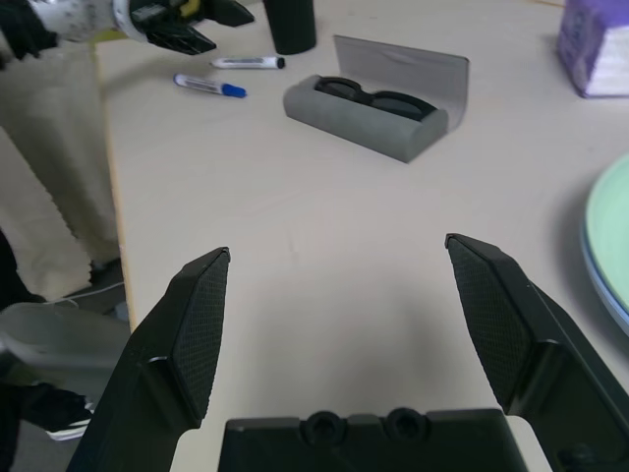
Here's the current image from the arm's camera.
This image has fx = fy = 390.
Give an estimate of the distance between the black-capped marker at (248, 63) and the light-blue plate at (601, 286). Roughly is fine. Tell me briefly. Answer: Approximately 45 centimetres.
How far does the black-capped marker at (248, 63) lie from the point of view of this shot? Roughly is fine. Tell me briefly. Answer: Close to 49 centimetres.
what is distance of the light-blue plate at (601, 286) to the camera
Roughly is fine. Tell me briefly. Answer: I'd estimate 18 centimetres.
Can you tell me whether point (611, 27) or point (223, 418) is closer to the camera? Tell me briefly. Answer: It looks like point (223, 418) is nearer.
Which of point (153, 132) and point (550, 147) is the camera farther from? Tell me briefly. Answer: Point (153, 132) sits farther back.
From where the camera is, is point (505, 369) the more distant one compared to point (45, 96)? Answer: No.
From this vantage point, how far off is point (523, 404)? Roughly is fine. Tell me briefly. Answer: About 8 centimetres.
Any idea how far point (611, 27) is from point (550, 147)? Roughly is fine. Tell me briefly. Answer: Estimated: 10 centimetres.
